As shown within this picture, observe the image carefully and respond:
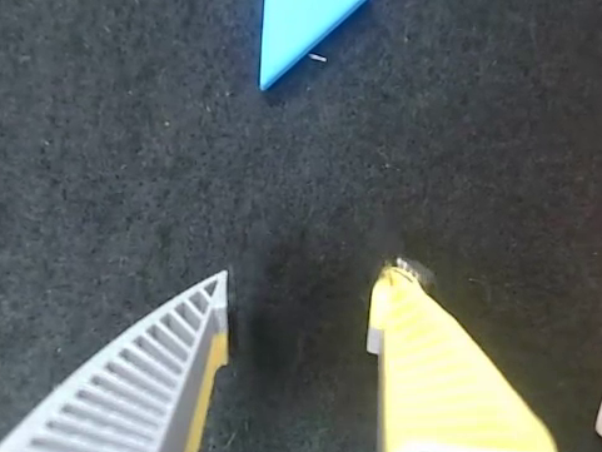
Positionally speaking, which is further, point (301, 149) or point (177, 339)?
point (301, 149)

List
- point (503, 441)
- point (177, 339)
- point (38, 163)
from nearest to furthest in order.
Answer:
point (503, 441)
point (177, 339)
point (38, 163)

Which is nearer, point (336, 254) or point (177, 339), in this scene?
point (177, 339)

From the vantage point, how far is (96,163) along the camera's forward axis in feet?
0.447

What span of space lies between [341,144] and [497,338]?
6.0 centimetres

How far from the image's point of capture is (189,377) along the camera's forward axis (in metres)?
0.100

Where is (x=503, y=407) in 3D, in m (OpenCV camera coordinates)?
(0.029, 0.026, 0.085)

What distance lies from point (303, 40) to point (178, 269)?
0.062 m

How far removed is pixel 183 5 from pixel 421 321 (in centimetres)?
9.1

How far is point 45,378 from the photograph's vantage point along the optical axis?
139 millimetres

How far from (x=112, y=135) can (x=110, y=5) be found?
32 millimetres

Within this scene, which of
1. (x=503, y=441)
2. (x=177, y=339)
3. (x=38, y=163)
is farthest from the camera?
(x=38, y=163)

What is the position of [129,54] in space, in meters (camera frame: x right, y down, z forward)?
(-0.042, -0.042, 0.135)

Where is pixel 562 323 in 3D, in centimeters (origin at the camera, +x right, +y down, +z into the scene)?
(6.2, 2.3, 14.3)

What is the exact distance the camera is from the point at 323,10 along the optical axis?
130 millimetres

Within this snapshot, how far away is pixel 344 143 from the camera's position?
0.453 feet

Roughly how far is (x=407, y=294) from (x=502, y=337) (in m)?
0.041

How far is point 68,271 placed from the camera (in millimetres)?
137

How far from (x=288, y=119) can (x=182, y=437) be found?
76mm

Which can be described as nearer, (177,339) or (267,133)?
(177,339)

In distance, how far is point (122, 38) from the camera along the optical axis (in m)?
0.135

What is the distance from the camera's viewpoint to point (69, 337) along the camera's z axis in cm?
13.8

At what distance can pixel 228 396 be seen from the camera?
5.54 inches
